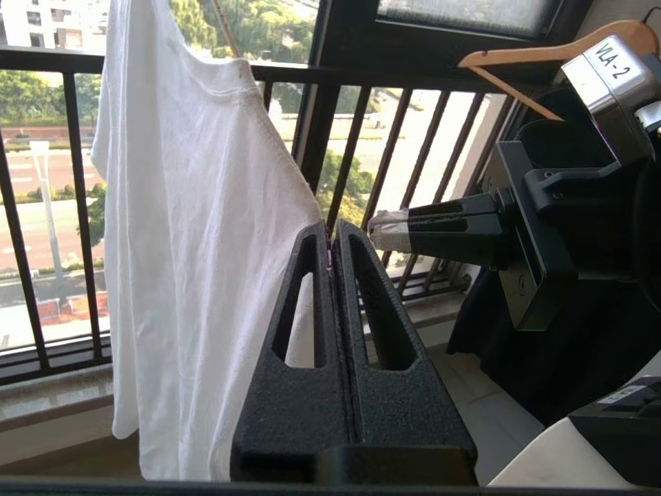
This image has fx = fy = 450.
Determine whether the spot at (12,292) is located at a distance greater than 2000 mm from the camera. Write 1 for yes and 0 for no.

0

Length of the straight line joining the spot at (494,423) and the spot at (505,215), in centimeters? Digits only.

138.8

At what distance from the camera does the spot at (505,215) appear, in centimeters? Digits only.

24.6

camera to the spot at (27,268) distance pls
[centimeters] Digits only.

85.3

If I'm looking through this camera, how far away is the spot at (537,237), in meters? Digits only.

0.227

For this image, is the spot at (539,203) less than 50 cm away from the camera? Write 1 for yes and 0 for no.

1

